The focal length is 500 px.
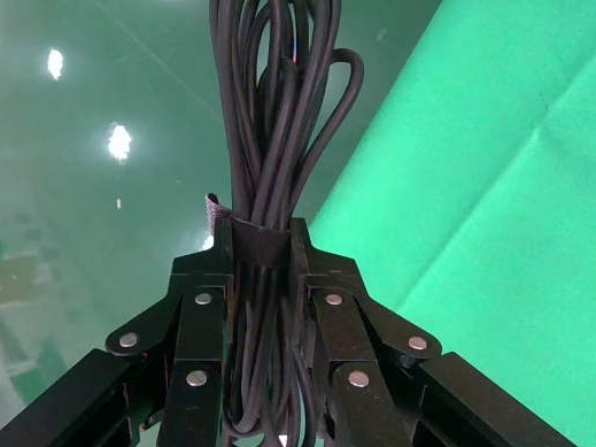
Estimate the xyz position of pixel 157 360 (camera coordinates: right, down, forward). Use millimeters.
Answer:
(-31, 30, 107)

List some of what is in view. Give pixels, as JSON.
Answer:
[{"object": "data cable", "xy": [275, 118]}]

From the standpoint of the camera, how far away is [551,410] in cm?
40.9

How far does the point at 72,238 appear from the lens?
2.871 ft

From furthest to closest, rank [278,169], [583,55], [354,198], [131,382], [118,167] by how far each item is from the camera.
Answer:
[118,167]
[354,198]
[583,55]
[278,169]
[131,382]

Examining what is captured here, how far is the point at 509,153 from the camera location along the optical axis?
39.2 centimetres

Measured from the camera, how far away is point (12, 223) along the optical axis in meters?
1.065

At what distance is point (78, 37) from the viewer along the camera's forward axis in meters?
0.734

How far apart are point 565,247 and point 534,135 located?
84 mm

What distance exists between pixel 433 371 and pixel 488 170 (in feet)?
1.079

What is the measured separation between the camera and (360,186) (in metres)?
0.476

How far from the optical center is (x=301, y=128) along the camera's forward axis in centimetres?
15.0

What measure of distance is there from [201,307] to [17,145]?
3.376 ft

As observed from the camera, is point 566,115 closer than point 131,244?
Yes

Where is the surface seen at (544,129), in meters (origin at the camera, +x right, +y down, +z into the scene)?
(0.172, -0.066, 0.376)

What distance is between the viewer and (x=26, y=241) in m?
1.022

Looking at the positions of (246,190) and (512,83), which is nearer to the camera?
(246,190)

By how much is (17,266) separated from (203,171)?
74.3 cm
